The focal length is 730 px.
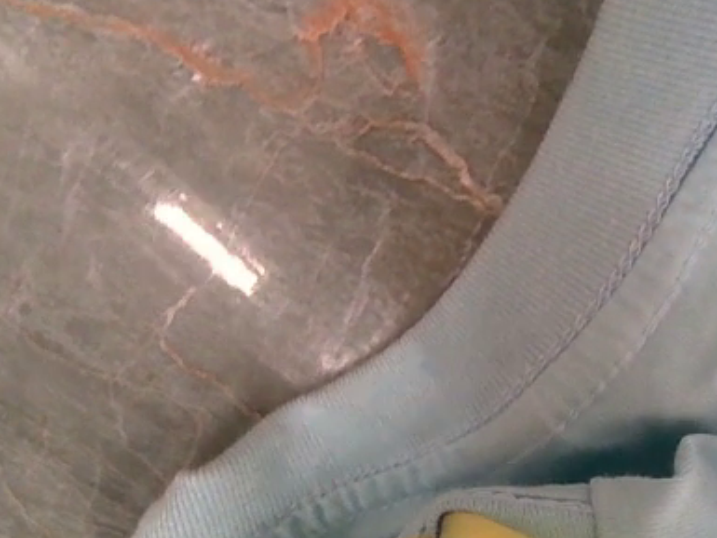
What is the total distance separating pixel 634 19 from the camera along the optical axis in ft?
0.293

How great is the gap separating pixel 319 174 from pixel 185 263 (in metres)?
0.027

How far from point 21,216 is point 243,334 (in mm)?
40

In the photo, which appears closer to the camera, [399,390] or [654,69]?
[654,69]

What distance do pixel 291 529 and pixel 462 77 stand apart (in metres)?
0.076

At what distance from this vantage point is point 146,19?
10.7 cm

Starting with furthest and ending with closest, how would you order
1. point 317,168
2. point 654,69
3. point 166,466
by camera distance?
point 166,466, point 317,168, point 654,69

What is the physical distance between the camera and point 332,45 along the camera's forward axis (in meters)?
0.103

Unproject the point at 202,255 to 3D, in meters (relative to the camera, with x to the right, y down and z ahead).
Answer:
(-0.024, -0.002, 0.119)

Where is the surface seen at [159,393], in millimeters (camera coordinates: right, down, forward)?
(-34, 22, 131)

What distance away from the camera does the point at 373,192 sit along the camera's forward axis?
0.360ft

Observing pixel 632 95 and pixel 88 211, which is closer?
pixel 632 95

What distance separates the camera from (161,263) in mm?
121

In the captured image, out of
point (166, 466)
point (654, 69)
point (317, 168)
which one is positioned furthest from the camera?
point (166, 466)

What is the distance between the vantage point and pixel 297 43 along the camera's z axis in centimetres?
10.4

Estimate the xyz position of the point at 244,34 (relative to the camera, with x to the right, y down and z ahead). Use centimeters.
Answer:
(-1.6, -3.3, 10.5)

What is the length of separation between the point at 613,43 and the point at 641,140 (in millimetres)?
13

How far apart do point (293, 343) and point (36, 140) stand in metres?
0.050

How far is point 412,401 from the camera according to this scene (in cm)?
11.6

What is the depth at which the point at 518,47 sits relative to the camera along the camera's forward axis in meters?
0.098

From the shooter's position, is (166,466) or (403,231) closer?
(403,231)

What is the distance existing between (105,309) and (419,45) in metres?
0.068

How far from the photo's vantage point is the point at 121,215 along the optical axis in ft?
0.390
